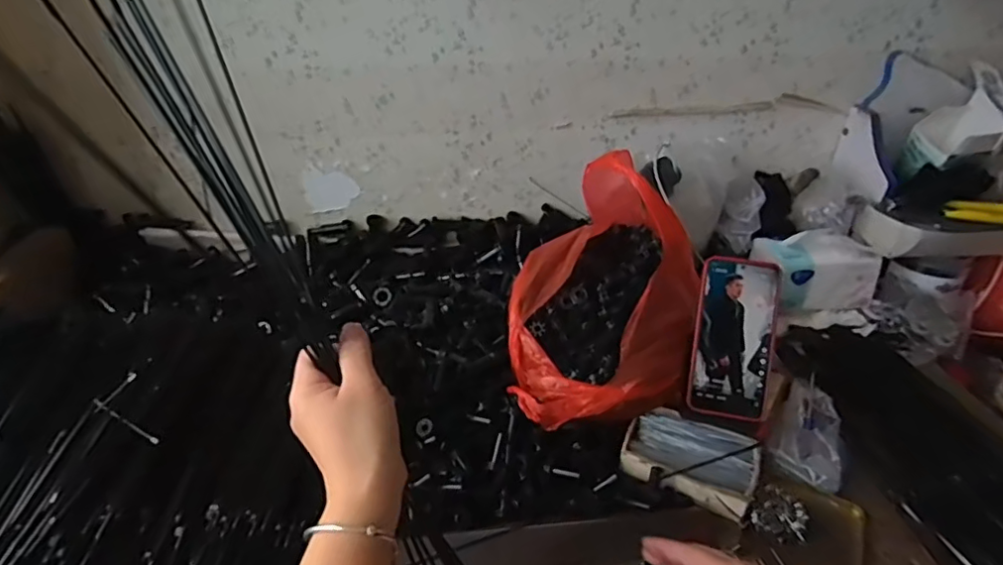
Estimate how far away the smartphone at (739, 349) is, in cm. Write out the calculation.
Edges: (744, 258), (724, 417)
Physical size across the line of sight ≈ 16.8 cm
Size in the image = √((744 - 724)² + (417 - 258)²) = 160 px
Focal length ≈ 570 px
Depth = focal length × physical size / size in the image = 570 × 16.8 / 160 = 59.9 cm
